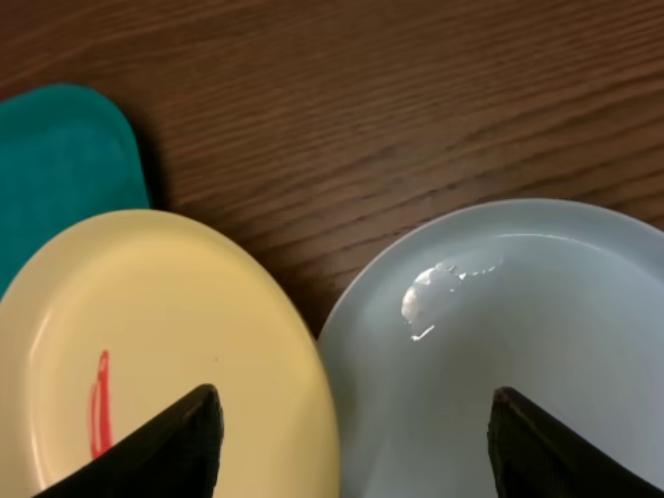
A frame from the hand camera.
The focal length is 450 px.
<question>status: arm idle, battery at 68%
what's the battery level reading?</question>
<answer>68%</answer>
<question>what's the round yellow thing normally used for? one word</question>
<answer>Eating</answer>
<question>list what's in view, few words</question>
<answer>two plates, teal item, wooden surface, gripper fingers</answer>
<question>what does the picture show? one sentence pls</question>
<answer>A yellow plate with a red mark and a light blue-grey plate with a shiny wet-looking spot sit on a dark wood surface, with a teal item at the left and black gripper fingers at the bottom.</answer>
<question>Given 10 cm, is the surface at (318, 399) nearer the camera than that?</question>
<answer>no</answer>
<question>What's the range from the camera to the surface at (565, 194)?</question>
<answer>19.0 cm</answer>
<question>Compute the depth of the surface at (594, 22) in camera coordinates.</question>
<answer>19.3 cm</answer>
